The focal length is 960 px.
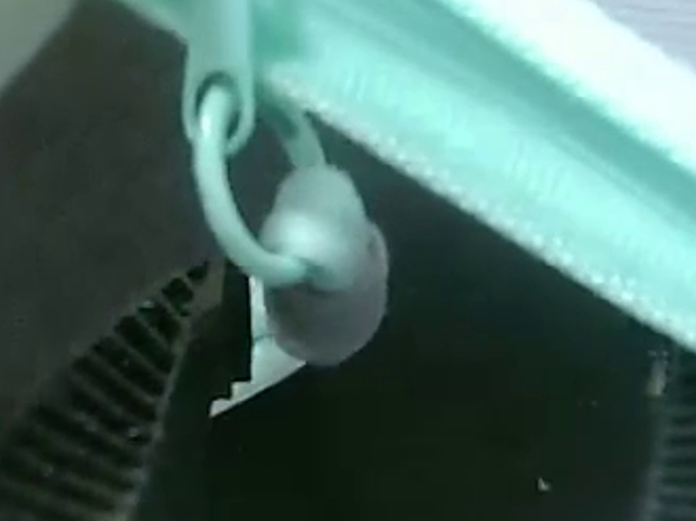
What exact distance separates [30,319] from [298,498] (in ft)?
0.214

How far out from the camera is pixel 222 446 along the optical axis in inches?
7.36

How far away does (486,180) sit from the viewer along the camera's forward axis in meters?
0.103

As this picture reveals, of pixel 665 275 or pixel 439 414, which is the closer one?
pixel 665 275

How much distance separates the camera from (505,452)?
0.186m

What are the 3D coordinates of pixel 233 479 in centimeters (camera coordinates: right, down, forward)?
(-2.2, 4.1, 18.5)

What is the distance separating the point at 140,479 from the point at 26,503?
1.0cm

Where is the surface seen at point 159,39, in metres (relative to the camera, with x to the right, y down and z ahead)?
(-0.044, -0.052, 0.219)

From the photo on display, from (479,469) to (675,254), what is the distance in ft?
0.314

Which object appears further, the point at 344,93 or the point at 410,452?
the point at 410,452

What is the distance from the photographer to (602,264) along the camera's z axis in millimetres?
101

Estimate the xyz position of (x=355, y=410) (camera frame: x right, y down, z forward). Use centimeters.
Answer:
(0.1, 2.8, 18.8)

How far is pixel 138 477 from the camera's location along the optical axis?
93mm

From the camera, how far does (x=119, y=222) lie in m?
0.203

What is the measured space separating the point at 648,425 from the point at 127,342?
57 mm

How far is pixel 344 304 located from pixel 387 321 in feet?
0.225

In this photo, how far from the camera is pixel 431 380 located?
0.625 feet

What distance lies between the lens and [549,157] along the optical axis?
9.9 centimetres

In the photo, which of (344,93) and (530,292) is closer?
(344,93)

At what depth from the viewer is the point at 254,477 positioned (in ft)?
0.607

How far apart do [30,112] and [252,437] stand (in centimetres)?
8.9
